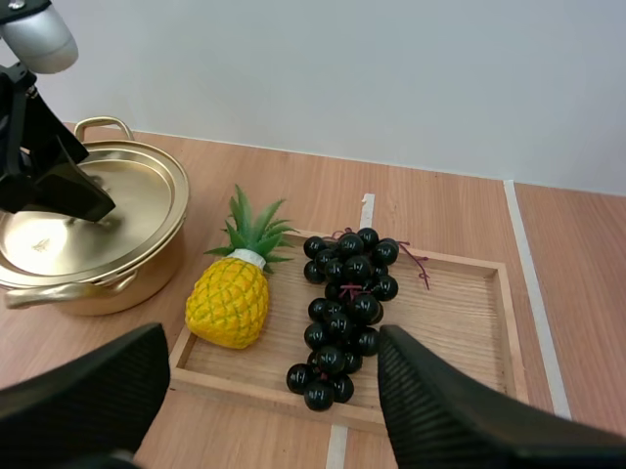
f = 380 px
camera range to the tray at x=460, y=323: 323mm
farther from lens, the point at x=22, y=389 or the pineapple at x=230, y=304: the pineapple at x=230, y=304
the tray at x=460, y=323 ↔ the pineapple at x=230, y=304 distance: 194mm
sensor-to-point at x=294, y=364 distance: 275mm
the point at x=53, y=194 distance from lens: 248mm
